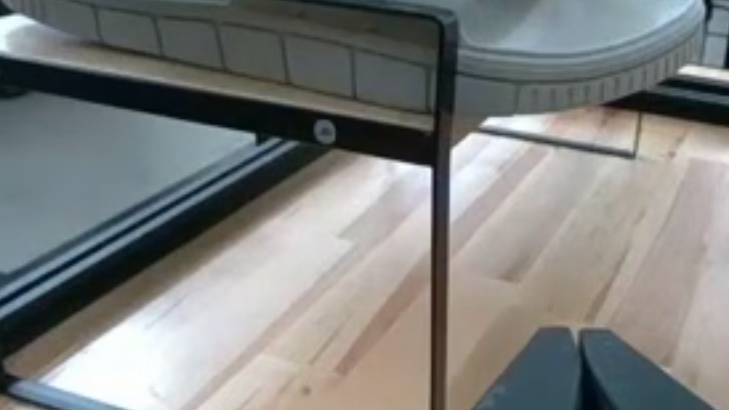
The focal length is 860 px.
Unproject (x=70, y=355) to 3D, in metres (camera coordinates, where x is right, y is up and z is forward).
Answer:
(-0.127, -0.067, 0.406)

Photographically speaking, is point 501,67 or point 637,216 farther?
point 637,216

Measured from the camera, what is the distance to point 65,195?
105.81 inches

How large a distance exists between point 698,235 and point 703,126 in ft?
0.73

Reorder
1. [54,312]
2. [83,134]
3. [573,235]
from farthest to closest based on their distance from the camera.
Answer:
[83,134] > [573,235] > [54,312]

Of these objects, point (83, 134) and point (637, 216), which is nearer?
point (637, 216)

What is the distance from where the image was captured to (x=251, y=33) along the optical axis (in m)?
0.27

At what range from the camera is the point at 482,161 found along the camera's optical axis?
61.6cm

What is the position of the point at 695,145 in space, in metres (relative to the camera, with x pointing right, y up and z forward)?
(0.263, 0.048, 0.654)

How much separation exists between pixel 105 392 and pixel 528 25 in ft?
0.77

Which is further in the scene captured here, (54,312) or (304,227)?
(304,227)

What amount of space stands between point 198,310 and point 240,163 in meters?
0.15

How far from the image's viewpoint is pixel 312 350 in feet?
1.33

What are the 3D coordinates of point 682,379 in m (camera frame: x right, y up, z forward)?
(0.145, -0.080, 0.375)

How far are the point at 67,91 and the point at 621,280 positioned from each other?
29.4 centimetres

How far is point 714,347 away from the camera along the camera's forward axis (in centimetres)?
39.7

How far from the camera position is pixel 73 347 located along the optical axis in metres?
0.41

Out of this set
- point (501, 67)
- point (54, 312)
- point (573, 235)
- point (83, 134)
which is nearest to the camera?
point (501, 67)

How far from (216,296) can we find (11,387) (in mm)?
103

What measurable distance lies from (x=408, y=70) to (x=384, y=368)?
184mm

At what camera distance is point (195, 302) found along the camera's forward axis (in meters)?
0.45

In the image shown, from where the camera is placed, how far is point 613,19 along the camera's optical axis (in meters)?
0.27

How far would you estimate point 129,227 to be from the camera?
0.48 meters
